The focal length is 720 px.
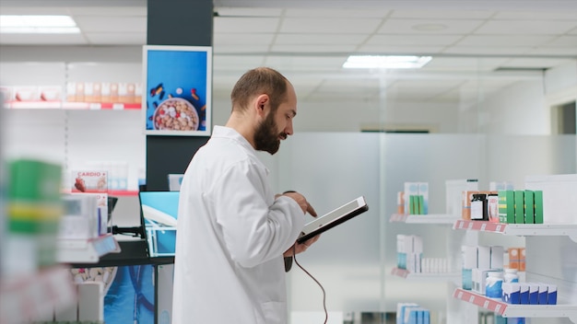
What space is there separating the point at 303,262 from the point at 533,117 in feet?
8.68

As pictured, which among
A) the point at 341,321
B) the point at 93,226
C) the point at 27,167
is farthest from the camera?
the point at 341,321

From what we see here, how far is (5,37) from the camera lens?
6.68 m

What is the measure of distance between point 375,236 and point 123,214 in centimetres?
244

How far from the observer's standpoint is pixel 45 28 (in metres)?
6.36

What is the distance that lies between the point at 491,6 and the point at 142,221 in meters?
3.17

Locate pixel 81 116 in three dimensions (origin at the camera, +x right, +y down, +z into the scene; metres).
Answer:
(-2.00, -0.44, 6.93)

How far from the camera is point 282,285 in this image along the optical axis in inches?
88.9

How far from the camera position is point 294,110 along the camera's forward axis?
2295 millimetres

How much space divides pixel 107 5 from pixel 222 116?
1.86 metres

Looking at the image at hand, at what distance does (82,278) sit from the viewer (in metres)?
3.10

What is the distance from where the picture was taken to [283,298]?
88.8 inches

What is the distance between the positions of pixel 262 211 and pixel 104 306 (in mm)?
1363

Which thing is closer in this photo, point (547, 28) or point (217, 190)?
point (217, 190)

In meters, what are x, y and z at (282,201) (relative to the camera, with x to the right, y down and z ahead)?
(-0.02, 0.12, 2.16)

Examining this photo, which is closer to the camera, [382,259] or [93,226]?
[93,226]

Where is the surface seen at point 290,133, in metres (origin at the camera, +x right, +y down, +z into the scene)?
(0.01, -0.09, 2.34)

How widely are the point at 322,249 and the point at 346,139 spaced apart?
103 centimetres

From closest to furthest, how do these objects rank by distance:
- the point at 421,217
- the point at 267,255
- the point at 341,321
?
the point at 267,255 < the point at 421,217 < the point at 341,321

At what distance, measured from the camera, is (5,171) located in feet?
3.08

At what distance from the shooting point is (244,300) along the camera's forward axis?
214 centimetres

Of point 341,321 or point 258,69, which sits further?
point 341,321

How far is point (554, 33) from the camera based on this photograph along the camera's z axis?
6.34m
